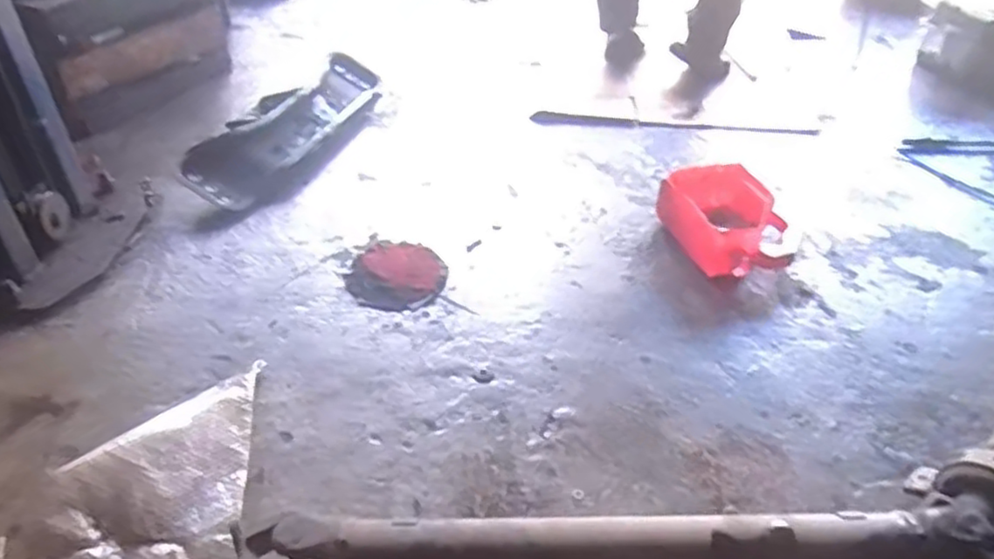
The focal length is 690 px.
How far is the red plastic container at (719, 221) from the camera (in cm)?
136.6
